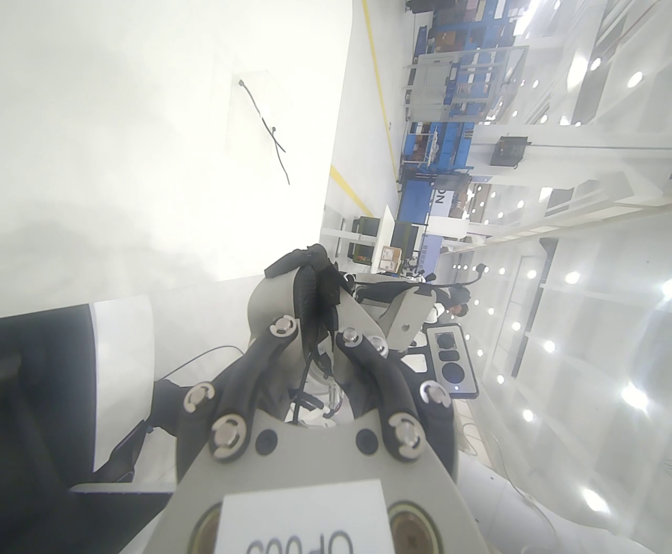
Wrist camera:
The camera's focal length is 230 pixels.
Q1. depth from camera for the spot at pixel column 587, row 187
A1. ~4.29 meters.

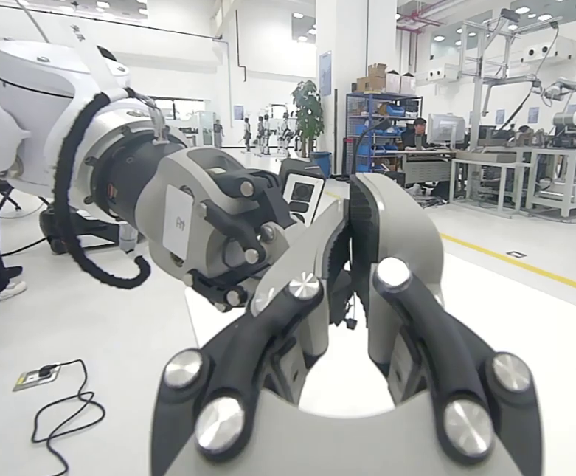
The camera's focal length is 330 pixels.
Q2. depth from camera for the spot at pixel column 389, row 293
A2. ~0.08 meters.

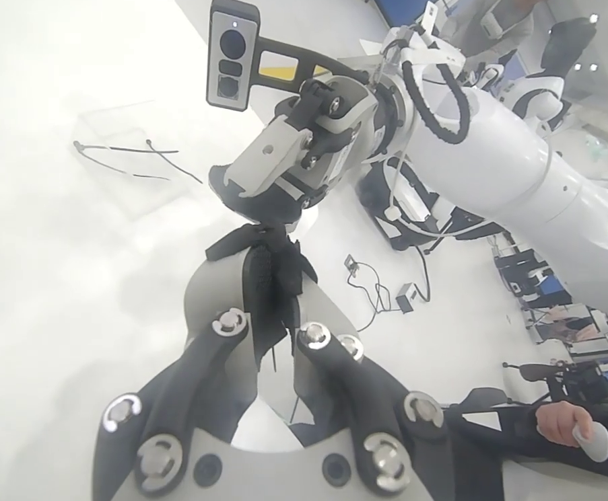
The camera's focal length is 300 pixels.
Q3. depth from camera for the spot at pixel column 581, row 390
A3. ~3.32 meters.

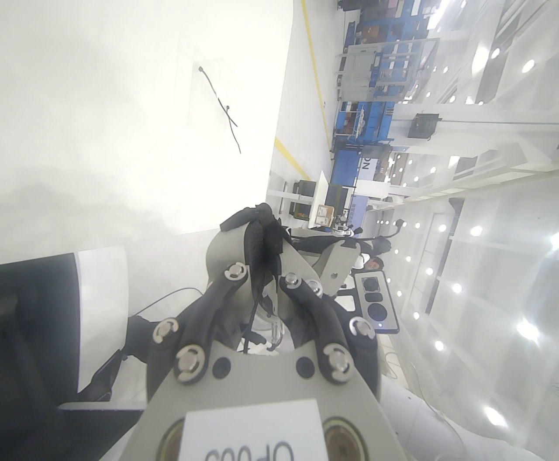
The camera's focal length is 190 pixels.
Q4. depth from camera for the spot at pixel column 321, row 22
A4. ~2.72 meters.

